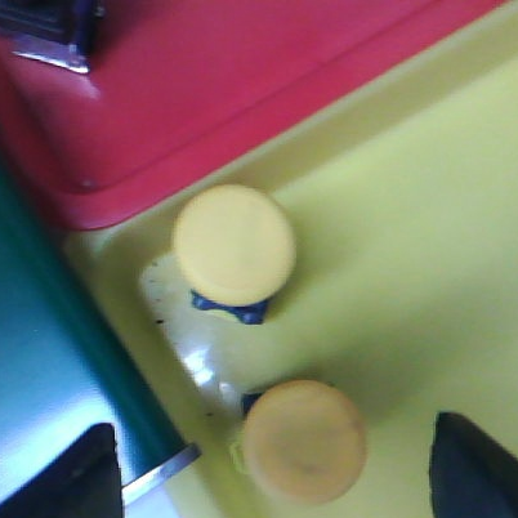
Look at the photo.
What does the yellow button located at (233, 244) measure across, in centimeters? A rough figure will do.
around 4 cm

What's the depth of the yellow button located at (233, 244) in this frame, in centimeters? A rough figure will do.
around 20 cm

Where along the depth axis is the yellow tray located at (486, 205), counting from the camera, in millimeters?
around 280 mm

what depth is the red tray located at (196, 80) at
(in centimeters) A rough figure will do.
around 28 cm

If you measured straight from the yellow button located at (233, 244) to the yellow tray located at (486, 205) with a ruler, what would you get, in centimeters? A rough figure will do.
around 14 cm

